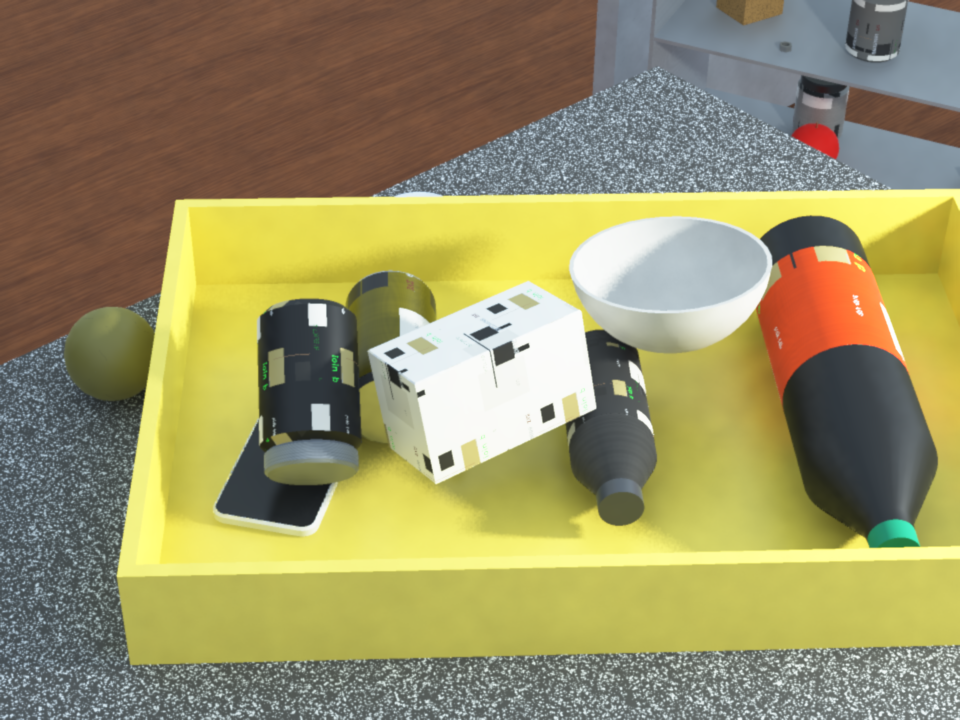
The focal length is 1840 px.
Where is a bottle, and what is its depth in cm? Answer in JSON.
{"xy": [844, 382], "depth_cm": 120.4}
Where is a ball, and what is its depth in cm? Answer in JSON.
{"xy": [109, 353], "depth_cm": 127.5}
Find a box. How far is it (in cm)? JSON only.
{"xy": [483, 380], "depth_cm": 116.9}
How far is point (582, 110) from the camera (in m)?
1.647
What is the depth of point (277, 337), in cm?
120.2
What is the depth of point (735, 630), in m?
1.126
